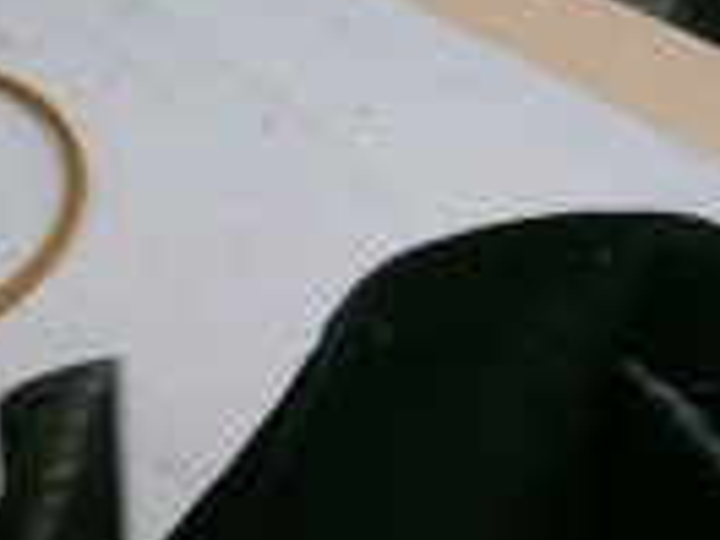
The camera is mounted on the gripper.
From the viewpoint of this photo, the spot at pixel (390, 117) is 0.402 m away.
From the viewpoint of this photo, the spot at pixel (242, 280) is 0.336 m away.
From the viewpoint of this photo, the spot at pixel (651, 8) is 1.743 m away.
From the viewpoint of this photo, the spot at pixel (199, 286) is 0.333 m away.
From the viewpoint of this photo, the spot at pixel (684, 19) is 1.739 m away.
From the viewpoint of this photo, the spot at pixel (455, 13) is 0.482 m away.
